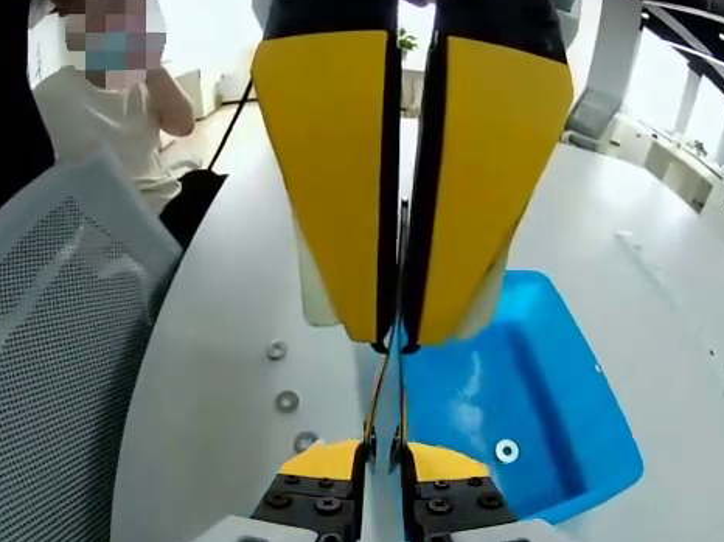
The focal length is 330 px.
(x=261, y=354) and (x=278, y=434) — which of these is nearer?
(x=278, y=434)

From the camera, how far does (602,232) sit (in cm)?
38.5

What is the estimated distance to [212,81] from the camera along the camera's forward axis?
3.381 m

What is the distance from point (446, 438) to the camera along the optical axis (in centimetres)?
17.7

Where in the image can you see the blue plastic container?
(556,390)

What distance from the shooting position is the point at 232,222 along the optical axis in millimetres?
354

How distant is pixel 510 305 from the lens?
235mm

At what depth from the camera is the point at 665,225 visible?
0.448m

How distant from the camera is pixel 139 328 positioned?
24.6cm

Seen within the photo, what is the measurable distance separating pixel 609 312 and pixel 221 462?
0.362 metres

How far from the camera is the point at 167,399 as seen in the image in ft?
0.618

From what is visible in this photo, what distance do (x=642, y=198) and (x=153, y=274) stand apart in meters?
0.899

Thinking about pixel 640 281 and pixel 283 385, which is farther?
pixel 640 281

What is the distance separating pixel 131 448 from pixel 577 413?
0.980ft

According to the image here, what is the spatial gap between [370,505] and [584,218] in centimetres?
47.6

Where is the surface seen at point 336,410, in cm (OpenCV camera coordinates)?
(-1.7, 8.8, 19.4)

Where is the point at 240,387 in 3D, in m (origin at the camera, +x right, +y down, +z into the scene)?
(-0.084, 0.077, 0.203)

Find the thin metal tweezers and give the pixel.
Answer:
[379,395]

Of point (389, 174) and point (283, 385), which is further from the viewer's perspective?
point (283, 385)
